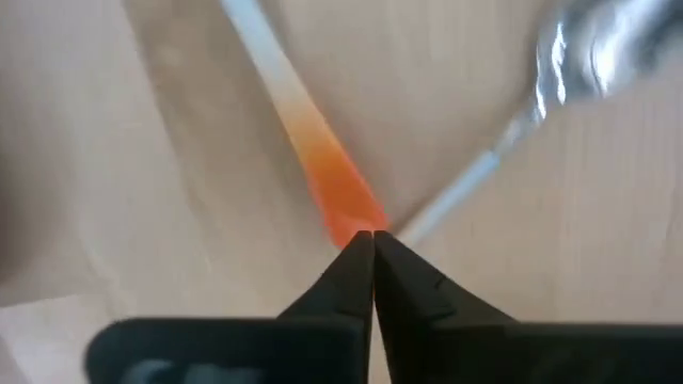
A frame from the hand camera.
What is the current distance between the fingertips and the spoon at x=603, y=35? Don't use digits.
four inches
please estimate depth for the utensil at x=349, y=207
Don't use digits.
five inches
